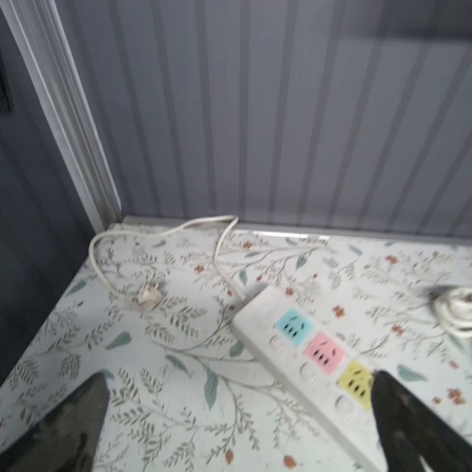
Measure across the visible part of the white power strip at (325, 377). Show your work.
Physical size ≈ 7.8 cm
Opposite edges: (300, 402), (352, 352)
Size in pixels = √((352 − 300)² + (402 − 352)²) = 72 px
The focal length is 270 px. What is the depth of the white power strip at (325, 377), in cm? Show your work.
Depth = focal length × physical size ÷ size in pixels = 270 × 7.8 ÷ 72 = 29.2 cm
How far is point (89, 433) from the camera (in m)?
0.09
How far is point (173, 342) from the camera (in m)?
0.34
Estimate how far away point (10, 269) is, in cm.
34.4
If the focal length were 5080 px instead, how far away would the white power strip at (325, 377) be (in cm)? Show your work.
Depth = focal length × physical size ÷ size in pixels = 5080 × 7.8 ÷ 72 = 550.3 cm
